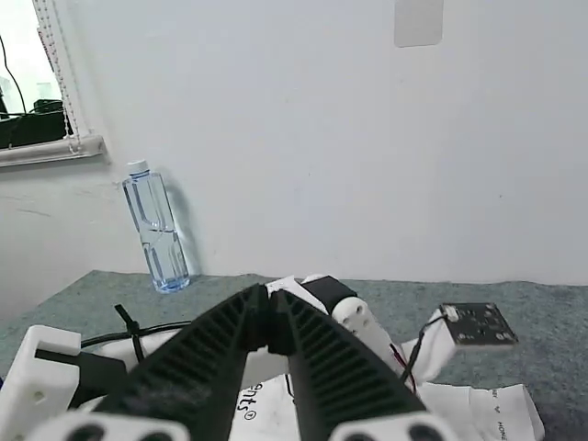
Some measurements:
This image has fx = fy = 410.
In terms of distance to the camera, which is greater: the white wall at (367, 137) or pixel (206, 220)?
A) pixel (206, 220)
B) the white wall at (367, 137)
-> A) pixel (206, 220)
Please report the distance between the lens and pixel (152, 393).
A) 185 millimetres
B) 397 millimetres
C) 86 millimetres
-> C) 86 millimetres
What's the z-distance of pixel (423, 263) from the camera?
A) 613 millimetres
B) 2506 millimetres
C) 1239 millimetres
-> A) 613 millimetres
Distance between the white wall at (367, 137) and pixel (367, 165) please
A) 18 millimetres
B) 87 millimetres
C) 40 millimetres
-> C) 40 millimetres
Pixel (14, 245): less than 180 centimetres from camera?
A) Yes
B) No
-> A) Yes
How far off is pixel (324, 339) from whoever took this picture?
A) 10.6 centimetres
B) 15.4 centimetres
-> A) 10.6 centimetres
